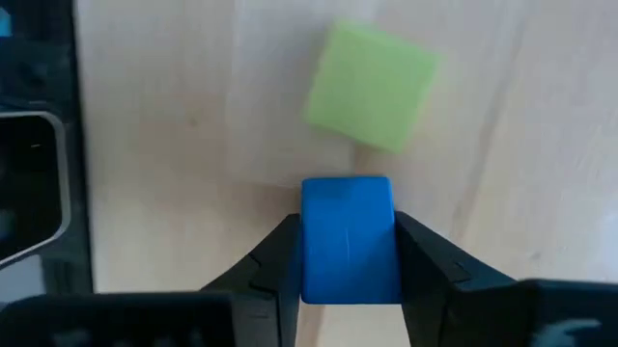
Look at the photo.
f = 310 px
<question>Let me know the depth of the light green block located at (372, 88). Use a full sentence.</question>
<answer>The light green block located at (372, 88) has a depth from the camera of 9.1 centimetres.</answer>
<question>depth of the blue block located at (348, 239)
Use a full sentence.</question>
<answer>From the lens, the blue block located at (348, 239) is about 9.4 centimetres away.</answer>
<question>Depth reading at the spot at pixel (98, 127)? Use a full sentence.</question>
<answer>The camera sees the spot at pixel (98, 127) at a depth of 11.0 centimetres.</answer>
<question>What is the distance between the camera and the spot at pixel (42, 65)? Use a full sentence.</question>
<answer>Looking through the camera, the spot at pixel (42, 65) is about 10.0 centimetres away.</answer>
